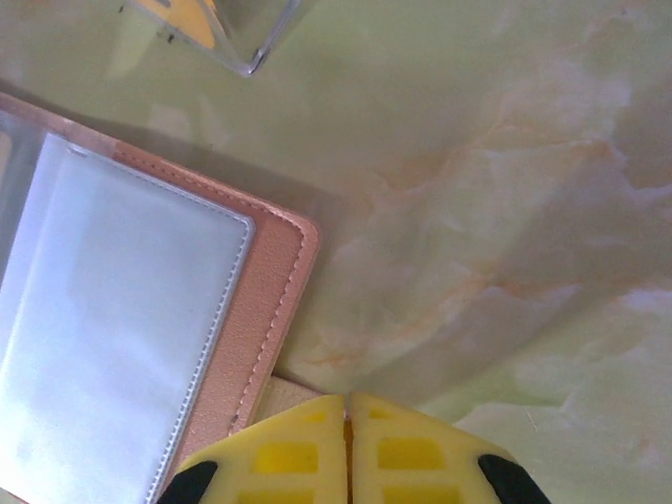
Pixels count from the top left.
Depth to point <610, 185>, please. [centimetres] About 9 cm.
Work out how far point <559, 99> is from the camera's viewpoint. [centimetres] About 9 cm.
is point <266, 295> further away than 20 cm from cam No.
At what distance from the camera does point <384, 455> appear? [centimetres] About 7 cm.
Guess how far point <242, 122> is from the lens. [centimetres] About 11 cm.
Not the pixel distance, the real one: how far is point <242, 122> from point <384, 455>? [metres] About 0.08 m.
